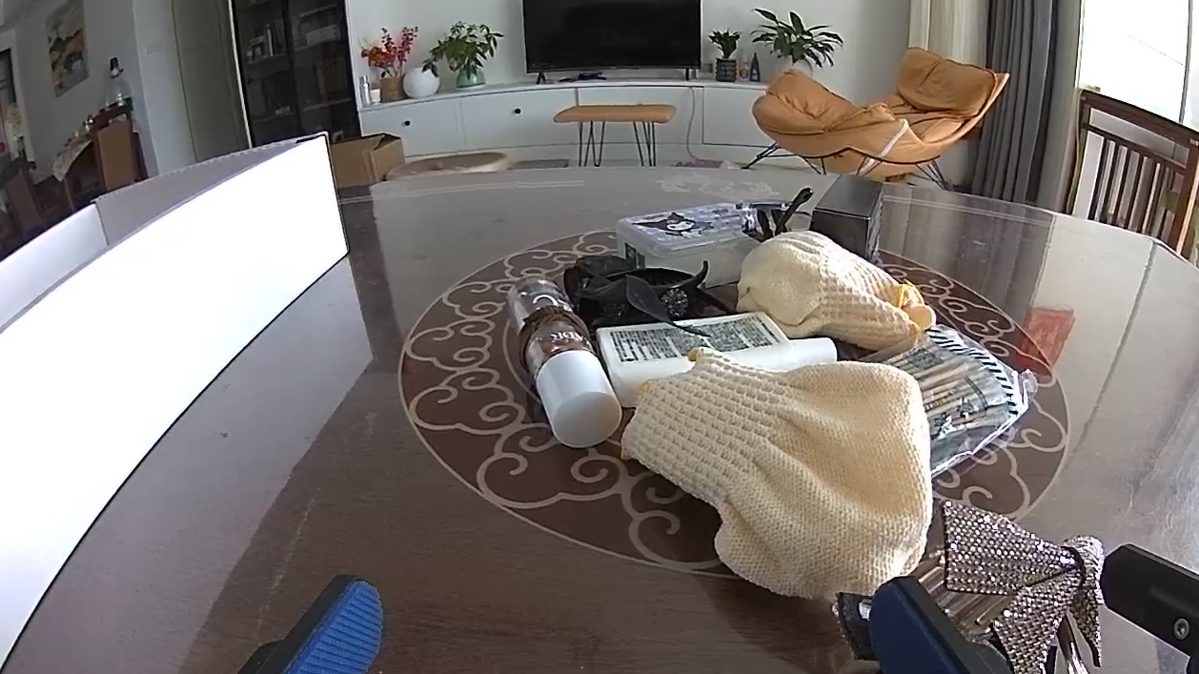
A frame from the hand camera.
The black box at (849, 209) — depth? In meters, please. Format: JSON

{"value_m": 0.30}

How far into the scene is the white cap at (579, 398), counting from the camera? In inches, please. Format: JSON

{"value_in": 8}

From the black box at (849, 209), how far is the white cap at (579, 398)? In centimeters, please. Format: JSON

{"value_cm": 20}

